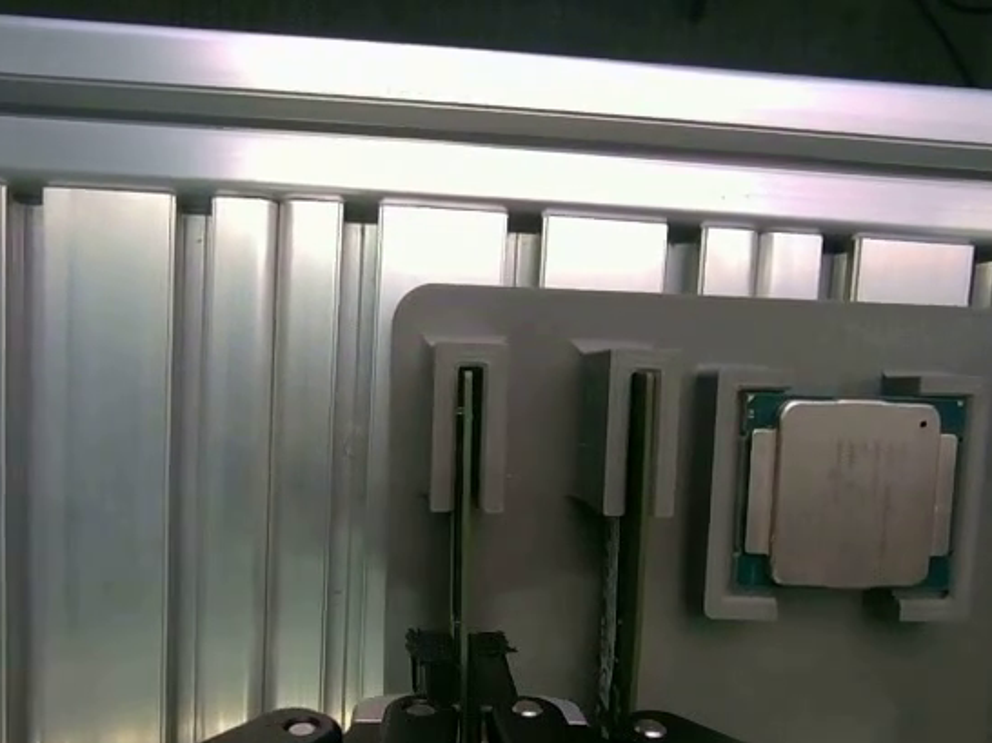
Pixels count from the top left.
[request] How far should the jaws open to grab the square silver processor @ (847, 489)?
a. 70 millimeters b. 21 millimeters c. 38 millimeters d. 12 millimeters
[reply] c. 38 millimeters
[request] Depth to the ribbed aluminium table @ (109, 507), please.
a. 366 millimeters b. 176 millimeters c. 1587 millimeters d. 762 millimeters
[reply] b. 176 millimeters
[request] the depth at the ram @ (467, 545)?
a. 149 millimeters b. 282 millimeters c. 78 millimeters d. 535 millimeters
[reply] a. 149 millimeters
